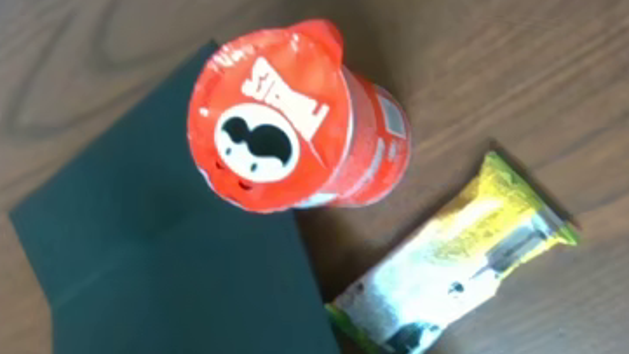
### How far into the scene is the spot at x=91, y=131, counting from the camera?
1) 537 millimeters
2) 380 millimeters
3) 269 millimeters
2

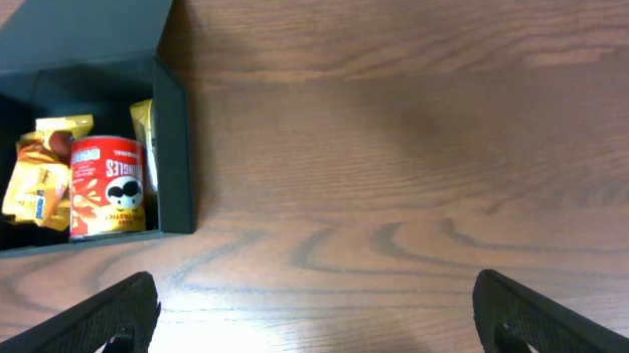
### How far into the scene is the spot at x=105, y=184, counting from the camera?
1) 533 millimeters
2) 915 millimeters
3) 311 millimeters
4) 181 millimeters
3

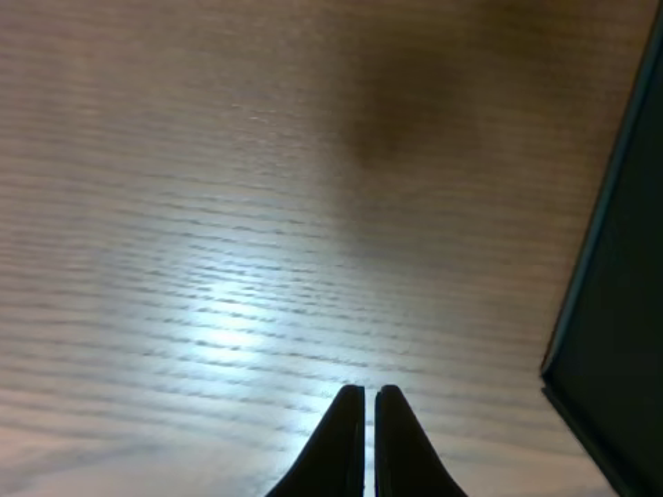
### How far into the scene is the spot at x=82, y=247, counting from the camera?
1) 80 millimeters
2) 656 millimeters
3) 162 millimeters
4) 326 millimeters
3

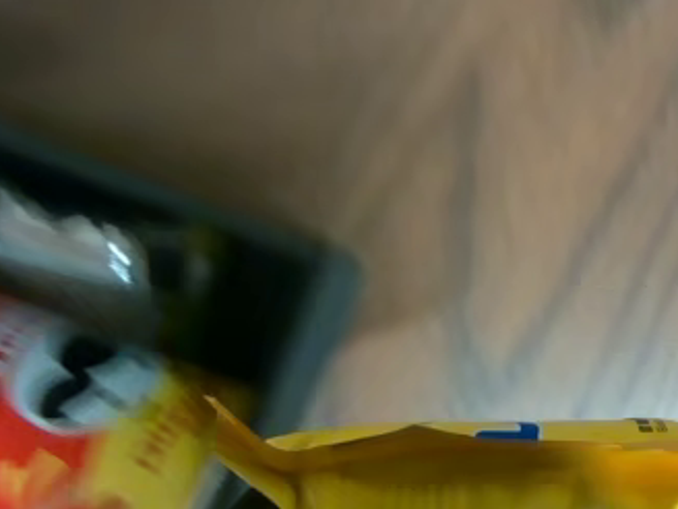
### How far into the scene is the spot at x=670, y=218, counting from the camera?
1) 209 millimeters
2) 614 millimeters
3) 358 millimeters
1

